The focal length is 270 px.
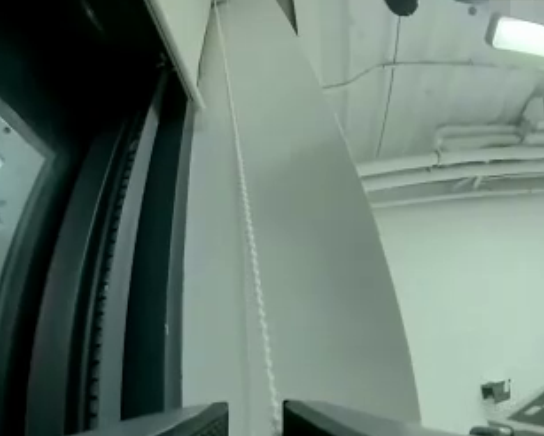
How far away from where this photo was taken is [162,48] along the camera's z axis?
0.43 meters

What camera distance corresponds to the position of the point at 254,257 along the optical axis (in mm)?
291

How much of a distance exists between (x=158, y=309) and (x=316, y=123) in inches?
13.07

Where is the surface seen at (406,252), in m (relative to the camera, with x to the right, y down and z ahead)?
(1.067, 0.243, 1.995)

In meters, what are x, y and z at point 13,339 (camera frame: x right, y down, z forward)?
(-0.273, 0.113, 0.190)

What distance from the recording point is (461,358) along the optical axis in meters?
1.53

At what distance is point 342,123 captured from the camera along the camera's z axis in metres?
1.94

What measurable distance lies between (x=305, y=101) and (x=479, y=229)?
7.678 ft

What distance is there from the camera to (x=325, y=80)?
5.451ft

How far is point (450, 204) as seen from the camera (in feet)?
7.08

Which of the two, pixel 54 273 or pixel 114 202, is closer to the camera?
pixel 54 273

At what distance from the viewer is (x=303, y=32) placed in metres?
1.22

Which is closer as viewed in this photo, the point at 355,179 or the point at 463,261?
the point at 355,179

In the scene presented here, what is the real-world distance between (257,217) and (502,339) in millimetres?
2318

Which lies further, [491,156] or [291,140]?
[491,156]

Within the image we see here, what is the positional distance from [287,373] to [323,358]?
36mm

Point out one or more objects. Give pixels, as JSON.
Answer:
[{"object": "chain", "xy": [254, 266]}]

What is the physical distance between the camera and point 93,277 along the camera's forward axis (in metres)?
0.21
